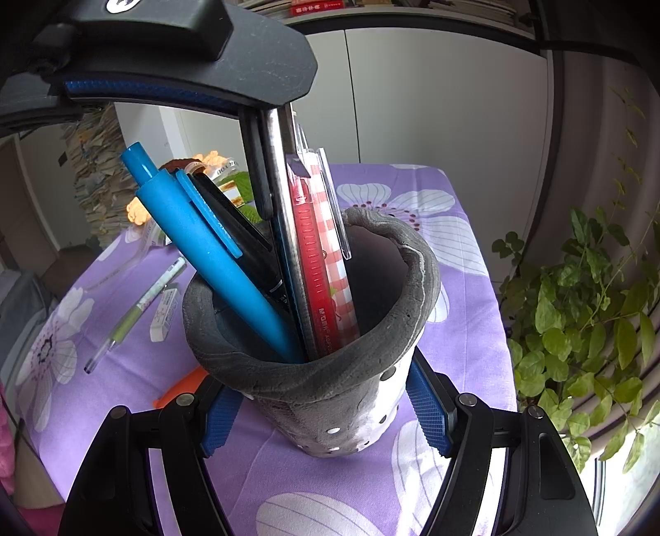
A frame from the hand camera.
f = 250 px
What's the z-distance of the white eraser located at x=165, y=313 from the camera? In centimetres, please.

18.9 cm

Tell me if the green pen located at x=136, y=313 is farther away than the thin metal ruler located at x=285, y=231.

yes

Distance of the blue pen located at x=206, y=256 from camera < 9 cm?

yes

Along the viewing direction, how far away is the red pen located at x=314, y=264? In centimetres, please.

7.8 cm

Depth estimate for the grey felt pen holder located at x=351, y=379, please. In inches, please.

1.8 in

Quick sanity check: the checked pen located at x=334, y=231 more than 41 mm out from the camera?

yes

